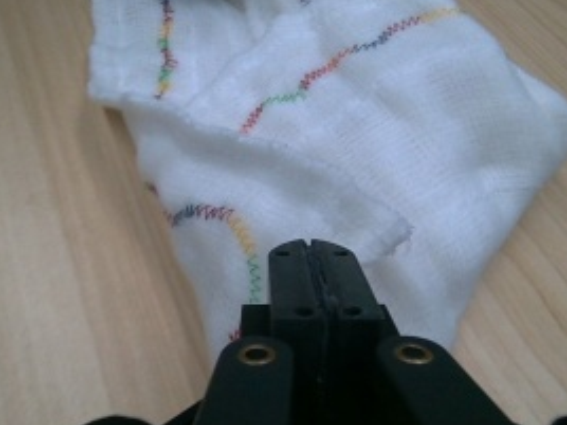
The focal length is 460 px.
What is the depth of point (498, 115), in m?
0.164
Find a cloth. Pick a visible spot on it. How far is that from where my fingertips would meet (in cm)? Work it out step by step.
Where the fingertips would meet: pixel (306, 280), depth ~ 11.2 cm
Cloth: pixel (341, 121), depth ~ 17.1 cm
Ahead = object depth - fingertip depth = 17.1 - 11.2 = 5.9 cm
Right of the fingertips ~ 1.8 cm
Down from the fingertips ~ -5.5 cm
Total distance = sqrt(ahead**2 + right**2 + down**2) = sqrt(5.9**2 + 1.8**2 + (-5.5)**2) = 8.3 cm
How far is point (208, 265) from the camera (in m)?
0.142
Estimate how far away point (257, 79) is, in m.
0.186
